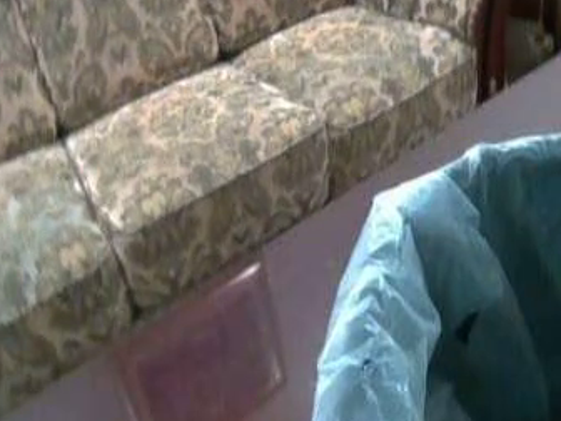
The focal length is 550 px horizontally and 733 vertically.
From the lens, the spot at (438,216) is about 0.3 metres away.
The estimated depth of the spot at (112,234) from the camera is 1.2 metres.
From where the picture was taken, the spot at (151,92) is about 1.7 metres away.
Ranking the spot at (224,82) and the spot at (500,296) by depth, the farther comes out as the spot at (224,82).
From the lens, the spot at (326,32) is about 1.8 metres away.
